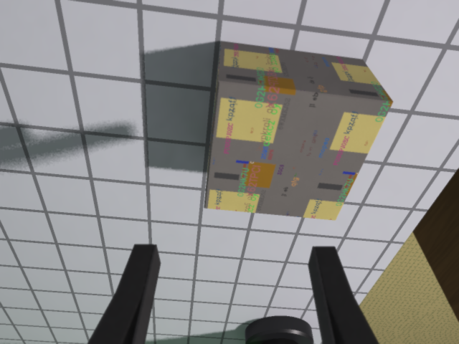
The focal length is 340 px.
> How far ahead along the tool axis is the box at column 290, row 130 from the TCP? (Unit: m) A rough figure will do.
About 0.07 meters.
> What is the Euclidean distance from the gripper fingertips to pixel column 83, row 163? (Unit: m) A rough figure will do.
Roughly 0.18 meters.
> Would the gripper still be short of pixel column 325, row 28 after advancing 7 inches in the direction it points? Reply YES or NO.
NO
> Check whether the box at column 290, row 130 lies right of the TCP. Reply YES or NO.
YES
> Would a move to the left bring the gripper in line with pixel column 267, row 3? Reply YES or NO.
NO
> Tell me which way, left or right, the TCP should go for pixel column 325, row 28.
Hmm, right.
